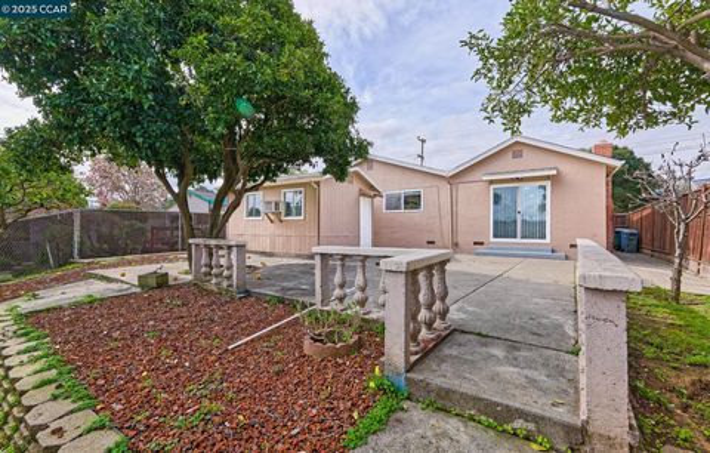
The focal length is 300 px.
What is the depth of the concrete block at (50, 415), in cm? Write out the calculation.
Opposite edges: (25, 427), (69, 400)
True span ≈ 38.2 cm
Span in pixels = √((69 − 25)² + (427 − 400)²) = 52 px
Depth = focal length × true span ÷ span in pixels = 300 × 38.2 ÷ 52 = 220.4 cm
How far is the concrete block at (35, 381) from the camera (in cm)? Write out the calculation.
Opposite edges: (15, 388), (56, 372)
True span ≈ 39.2 cm
Span in pixels = √((56 − 15)² + (388 − 372)²) = 44 px
Depth = focal length × true span ÷ span in pixels = 300 × 39.2 ÷ 44 = 267.3 cm
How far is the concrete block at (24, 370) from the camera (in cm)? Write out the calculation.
Opposite edges: (8, 376), (45, 363)
True span ≈ 37.3 cm
Span in pixels = √((45 − 8)² + (376 − 363)²) = 39 px
Depth = focal length × true span ÷ span in pixels = 300 × 37.3 ÷ 39 = 286.9 cm
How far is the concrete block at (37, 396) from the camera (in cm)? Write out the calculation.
Opposite edges: (20, 400), (57, 385)
True span ≈ 32.9 cm
Span in pixels = √((57 − 20)² + (400 − 385)²) = 40 px
Depth = focal length × true span ÷ span in pixels = 300 × 32.9 ÷ 40 = 246.8 cm
